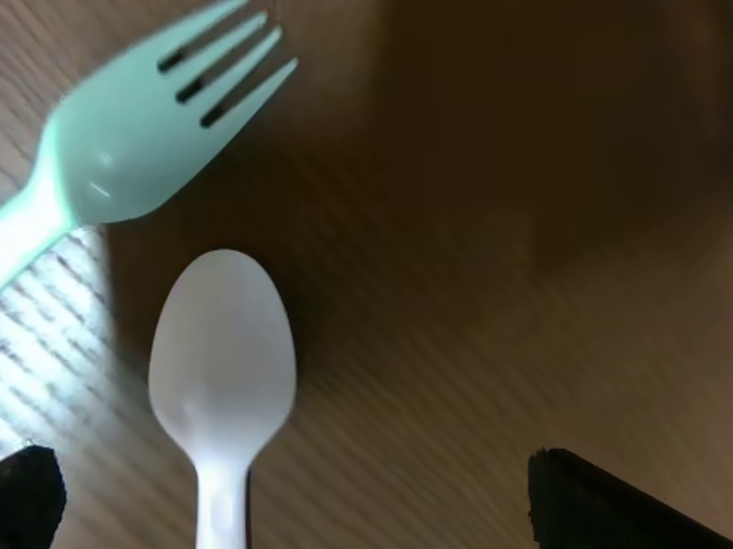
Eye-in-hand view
end effector aim correction toward the white utensil at pixel (x=223, y=362): left by 15 mm / up by 1 mm
depth at the white utensil at pixel (x=223, y=362): 127 mm
